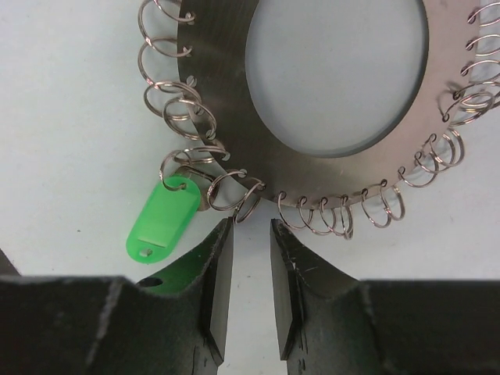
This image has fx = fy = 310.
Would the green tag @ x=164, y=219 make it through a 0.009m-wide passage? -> No.
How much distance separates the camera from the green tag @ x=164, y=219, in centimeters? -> 13.9
